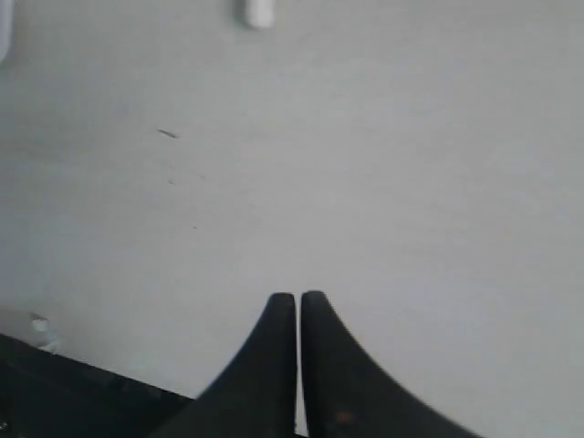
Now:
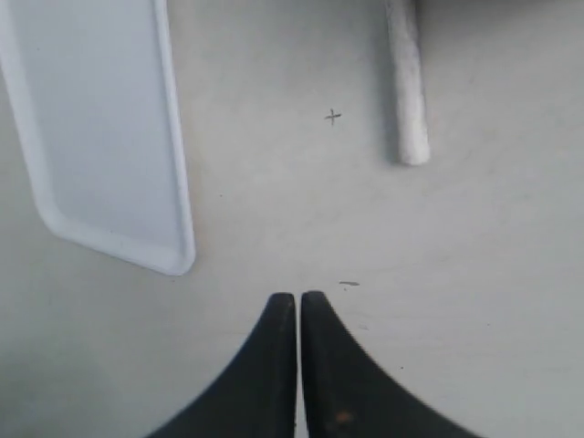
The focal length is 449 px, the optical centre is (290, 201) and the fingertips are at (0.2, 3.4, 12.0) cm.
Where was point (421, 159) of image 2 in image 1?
[262, 21]
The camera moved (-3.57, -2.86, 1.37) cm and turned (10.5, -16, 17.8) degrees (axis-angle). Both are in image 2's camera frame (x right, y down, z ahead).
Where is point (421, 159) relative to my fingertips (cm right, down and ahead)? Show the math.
Same point in image 1: (262, 21)
Lens distortion: small
With the camera's turn undone = (262, 21) rotated by (-10.5, 16, -17.8) degrees = (346, 106)
Disparity in x = 346 - 421 = -75 px
Pixels from centre = 346 - 290 = 56 px
Depth = (focal length * move right - pixels from centre * move ahead) / disparity = (449 * (-3.57) - 56 * 1.37) / (-75) = (-1602.93 - 76.72) / (-75) = -1679.65 / (-75) = 22.4 cm
Right of the camera = (x - centre x) * depth / focal length = (421 - 290) * 22.4 / 449 = 6.5 cm
Down from the camera = (y - centre y) * depth / focal length = (159 - 201) * 22.4 / 449 = -2.1 cm
From the fingertips = (right, down, depth) - fingertips = (6.5, -2.1, 22.4) - (0.2, 3.4, 12.0) = (6.3, -5.5, 10.4) cm
Would closing now pinch that exact spot? no
